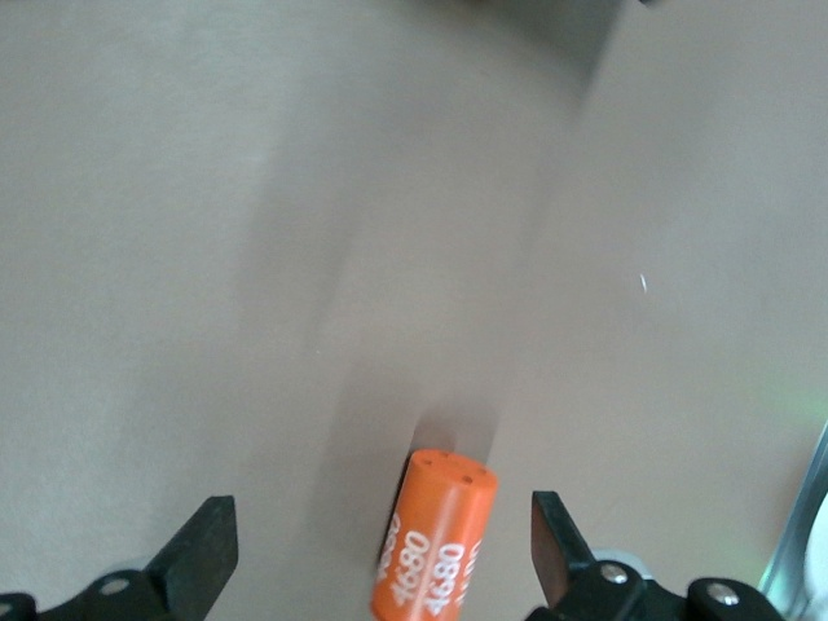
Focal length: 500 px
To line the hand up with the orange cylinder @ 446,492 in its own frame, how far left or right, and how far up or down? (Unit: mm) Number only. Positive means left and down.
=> -24, 26
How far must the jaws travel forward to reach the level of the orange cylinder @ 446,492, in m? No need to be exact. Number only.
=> 0.07
